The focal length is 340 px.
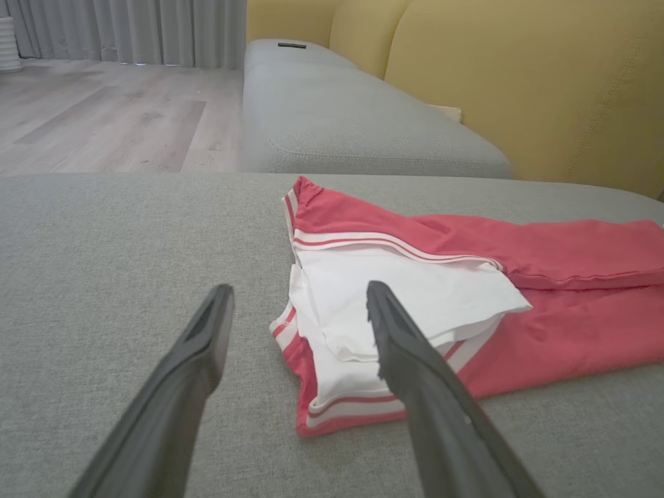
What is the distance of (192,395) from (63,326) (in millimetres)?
182

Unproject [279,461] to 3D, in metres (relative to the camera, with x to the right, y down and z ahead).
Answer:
(-0.025, 0.104, 0.157)

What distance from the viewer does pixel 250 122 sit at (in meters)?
0.930

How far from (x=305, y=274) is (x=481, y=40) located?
3.344 feet

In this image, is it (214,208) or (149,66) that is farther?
(149,66)

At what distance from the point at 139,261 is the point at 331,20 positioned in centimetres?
280.7

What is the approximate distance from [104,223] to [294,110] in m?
0.594

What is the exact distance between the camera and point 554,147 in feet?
2.422

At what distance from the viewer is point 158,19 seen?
9.801 ft

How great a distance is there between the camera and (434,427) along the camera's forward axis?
0.063 metres

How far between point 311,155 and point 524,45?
588 mm

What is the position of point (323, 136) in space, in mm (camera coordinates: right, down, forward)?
(-18, -220, 671)

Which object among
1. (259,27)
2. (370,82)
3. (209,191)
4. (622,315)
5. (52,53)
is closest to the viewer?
(622,315)

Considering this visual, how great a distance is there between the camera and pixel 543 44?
30.07 inches

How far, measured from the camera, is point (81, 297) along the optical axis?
21.0cm

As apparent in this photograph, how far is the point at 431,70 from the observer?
1.204m

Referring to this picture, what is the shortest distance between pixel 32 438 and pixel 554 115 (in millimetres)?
919

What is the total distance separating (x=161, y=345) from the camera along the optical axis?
0.191 meters

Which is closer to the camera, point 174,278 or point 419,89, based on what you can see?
point 174,278

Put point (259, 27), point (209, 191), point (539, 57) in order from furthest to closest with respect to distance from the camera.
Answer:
point (259, 27) > point (539, 57) > point (209, 191)

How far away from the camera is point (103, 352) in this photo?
181mm

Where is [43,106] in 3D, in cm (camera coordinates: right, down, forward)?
(-161.2, -80.8, 171.8)

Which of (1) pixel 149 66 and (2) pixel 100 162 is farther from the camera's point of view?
(1) pixel 149 66
